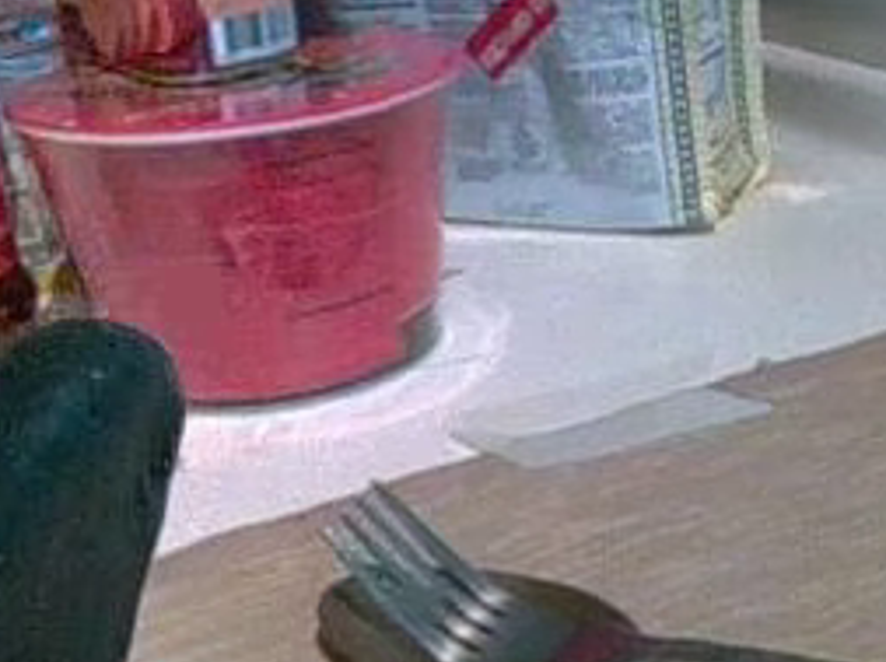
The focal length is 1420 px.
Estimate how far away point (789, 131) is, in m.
0.583
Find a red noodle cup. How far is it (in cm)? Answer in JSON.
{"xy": [246, 218], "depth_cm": 36.8}
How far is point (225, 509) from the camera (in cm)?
34.5
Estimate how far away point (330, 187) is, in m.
0.372
